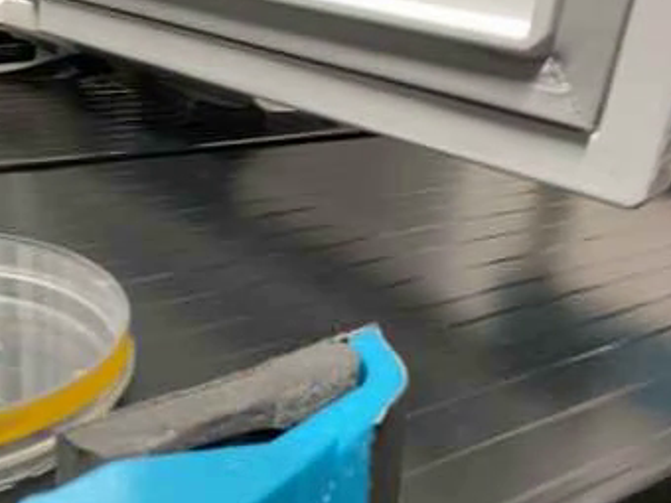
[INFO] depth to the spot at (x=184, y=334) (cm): 24.4
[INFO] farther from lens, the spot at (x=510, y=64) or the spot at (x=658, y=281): spot at (x=658, y=281)
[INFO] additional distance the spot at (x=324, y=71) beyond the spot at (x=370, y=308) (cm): 5.7
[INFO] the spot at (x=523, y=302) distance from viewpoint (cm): 29.5
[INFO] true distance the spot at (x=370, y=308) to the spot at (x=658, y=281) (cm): 11.9
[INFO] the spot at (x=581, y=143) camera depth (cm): 27.9
